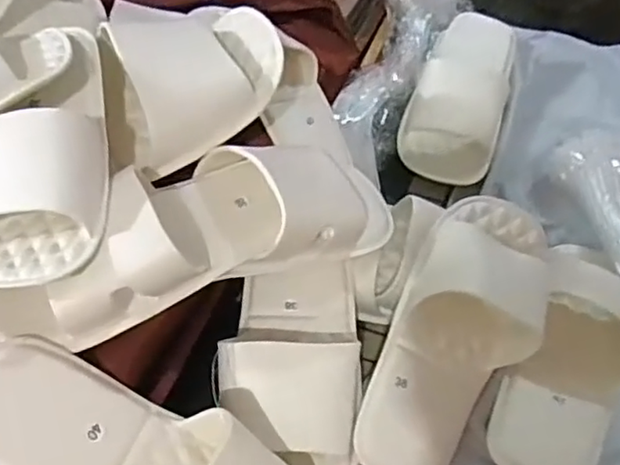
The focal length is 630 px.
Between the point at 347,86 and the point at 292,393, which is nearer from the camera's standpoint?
the point at 292,393

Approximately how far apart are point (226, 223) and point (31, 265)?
14.5 centimetres

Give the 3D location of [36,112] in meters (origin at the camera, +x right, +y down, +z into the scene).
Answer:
(-0.171, -0.073, 0.394)

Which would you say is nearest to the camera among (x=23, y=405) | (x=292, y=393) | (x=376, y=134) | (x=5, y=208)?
(x=23, y=405)

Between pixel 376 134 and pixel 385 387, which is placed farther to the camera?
pixel 376 134

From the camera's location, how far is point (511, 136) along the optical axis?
2.435 feet

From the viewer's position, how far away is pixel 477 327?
1.647 ft

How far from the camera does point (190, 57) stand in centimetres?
49.3

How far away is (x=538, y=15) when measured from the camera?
6.421ft

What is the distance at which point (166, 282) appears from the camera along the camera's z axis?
1.302 feet

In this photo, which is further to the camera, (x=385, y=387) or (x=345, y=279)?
(x=345, y=279)

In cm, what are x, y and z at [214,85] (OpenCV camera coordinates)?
(-7.4, -11.0, 49.5)

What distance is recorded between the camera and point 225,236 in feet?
1.504

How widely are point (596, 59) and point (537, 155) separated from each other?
217 millimetres

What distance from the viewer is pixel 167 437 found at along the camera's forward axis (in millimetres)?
403

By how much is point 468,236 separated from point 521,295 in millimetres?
62

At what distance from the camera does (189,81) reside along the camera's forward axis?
1.596ft

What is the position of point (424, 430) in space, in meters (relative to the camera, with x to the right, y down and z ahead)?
(0.087, 0.153, 0.472)

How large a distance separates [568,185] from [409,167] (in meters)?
0.161

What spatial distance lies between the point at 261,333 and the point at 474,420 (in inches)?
7.24

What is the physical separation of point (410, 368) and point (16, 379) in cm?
28.0

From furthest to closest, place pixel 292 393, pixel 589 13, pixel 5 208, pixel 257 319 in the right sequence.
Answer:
1. pixel 589 13
2. pixel 257 319
3. pixel 292 393
4. pixel 5 208

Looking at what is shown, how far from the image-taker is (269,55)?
0.519m
